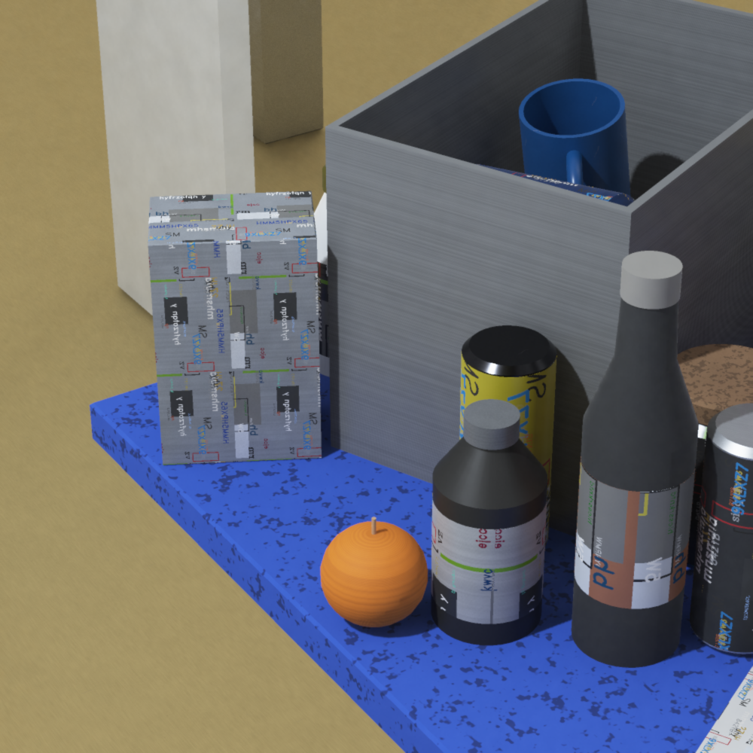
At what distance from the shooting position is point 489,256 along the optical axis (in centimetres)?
118.3

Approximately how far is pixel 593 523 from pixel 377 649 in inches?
5.65

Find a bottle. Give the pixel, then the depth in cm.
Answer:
(636,480), 107.1 cm

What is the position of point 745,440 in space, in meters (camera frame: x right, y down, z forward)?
(0.191, 0.033, 1.081)

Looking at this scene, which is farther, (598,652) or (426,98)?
(426,98)

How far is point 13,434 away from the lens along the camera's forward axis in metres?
3.086

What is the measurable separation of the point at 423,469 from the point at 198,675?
138.0 centimetres

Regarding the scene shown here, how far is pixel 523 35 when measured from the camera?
1.369 metres

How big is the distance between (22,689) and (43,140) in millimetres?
1634

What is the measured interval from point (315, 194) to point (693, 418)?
273.0 cm

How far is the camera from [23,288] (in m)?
3.472

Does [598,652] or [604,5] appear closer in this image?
[598,652]

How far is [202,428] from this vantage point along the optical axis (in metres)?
1.293

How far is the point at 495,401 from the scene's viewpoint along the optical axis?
112.1 cm

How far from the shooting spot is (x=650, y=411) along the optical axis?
105.8 centimetres

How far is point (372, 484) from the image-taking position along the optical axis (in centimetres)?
128.7

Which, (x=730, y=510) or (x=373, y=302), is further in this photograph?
(x=373, y=302)

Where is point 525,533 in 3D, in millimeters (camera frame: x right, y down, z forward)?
(80, 84, 1119)
